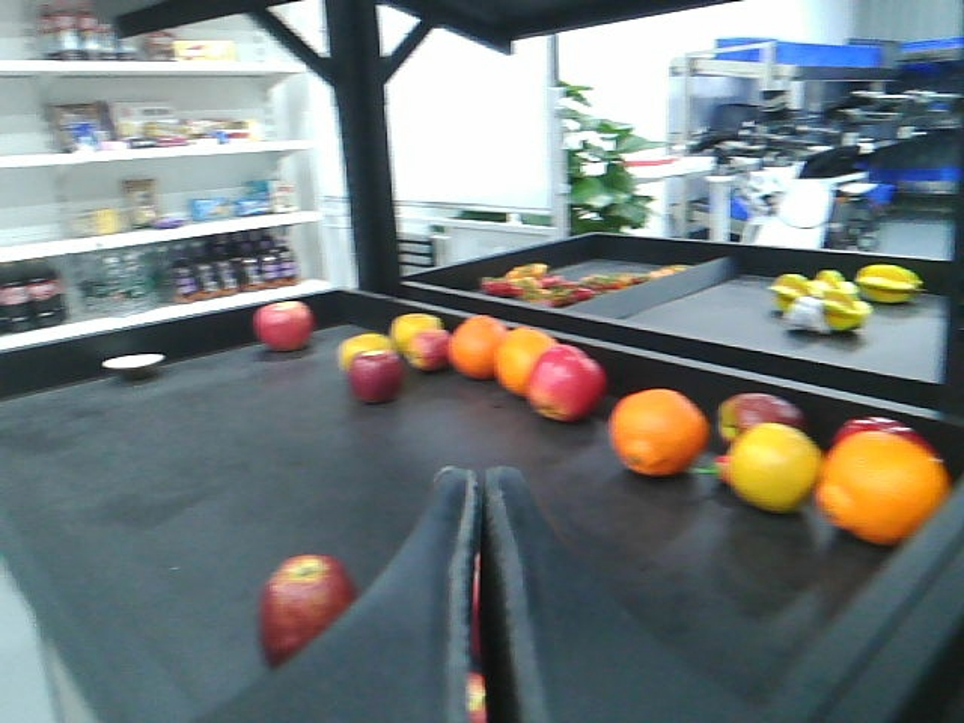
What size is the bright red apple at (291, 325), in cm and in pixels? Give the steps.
True size ≈ 10.2 cm
Endpoints: (253, 325), (314, 325)
Size in pixels = 314 − 253 = 61 px
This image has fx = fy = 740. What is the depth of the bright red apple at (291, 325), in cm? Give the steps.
Distance = focal length × true size ÷ size in pixels = 740 × 10.2 ÷ 61 = 123.7 cm
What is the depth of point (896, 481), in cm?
61.7
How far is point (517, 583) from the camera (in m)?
0.083
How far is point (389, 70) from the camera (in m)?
1.419
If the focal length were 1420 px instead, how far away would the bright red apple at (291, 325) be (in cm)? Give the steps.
Distance = focal length × true size ÷ size in pixels = 1420 × 10.2 ÷ 61 = 237.4 cm
